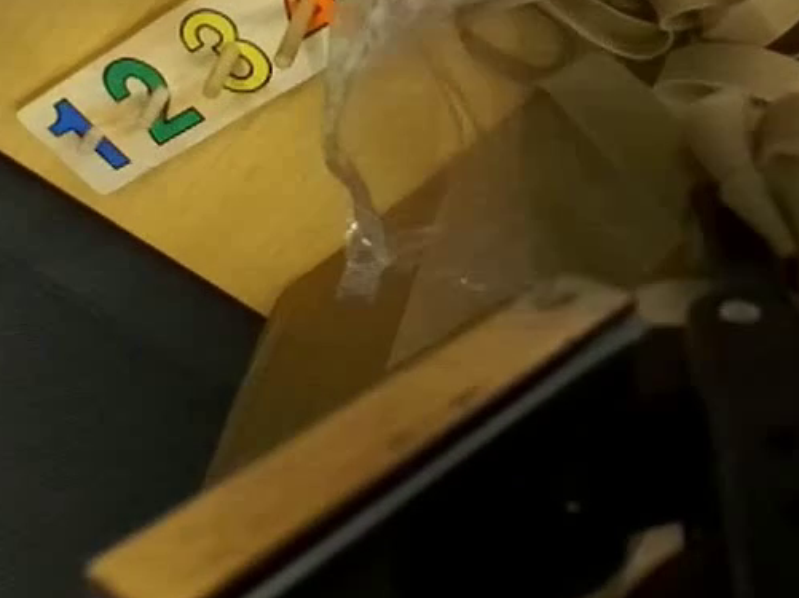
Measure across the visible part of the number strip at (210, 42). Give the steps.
Real size ≈ 5.3 cm
Endpoints: (184, 2), (254, 110)
Apparent size = √((254 − 184)² + (110 − 2)²) = 129 px
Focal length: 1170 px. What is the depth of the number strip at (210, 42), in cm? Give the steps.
Depth = focal length × real size / apparent size = 1170 × 5.3 / 129 = 48.1 cm
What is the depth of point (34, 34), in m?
0.482
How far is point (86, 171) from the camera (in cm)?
51.2
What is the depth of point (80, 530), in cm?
48.9
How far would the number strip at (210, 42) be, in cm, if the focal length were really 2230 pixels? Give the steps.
Depth = focal length × real size / apparent size = 2230 × 5.3 / 129 = 91.6 cm
